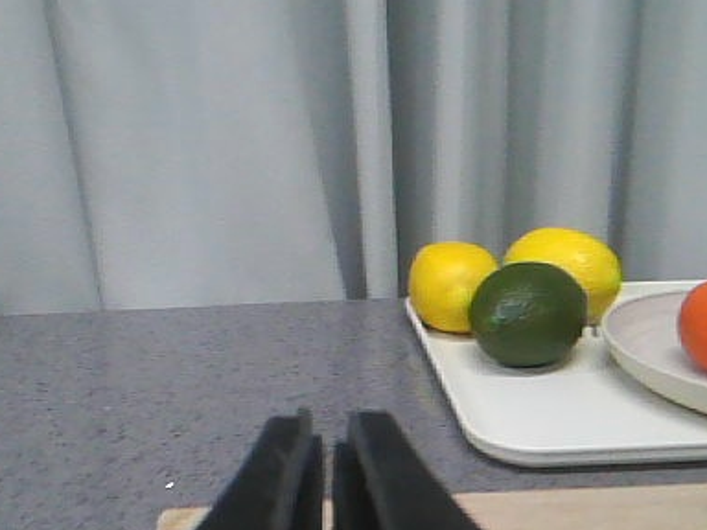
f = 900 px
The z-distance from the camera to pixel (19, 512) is 419 millimeters.
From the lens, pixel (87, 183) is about 677 millimeters away.
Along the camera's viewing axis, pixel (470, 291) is 605 millimeters out.
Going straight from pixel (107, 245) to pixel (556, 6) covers 393 millimeters.
